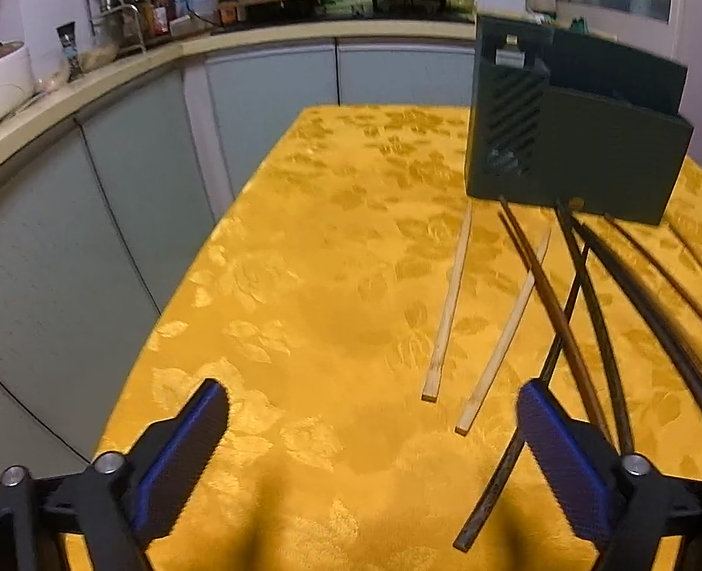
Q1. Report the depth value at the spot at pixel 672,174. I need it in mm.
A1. Somewhere near 252mm.

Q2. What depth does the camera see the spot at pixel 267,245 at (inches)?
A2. The camera is 12in from the spot at pixel 267,245.

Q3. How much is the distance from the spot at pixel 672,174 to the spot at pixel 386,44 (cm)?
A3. 79cm or so.

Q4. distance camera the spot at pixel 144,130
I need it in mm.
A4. I'd estimate 780mm.

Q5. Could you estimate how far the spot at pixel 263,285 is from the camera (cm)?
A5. 26cm or so.

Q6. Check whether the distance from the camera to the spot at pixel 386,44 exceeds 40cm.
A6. yes

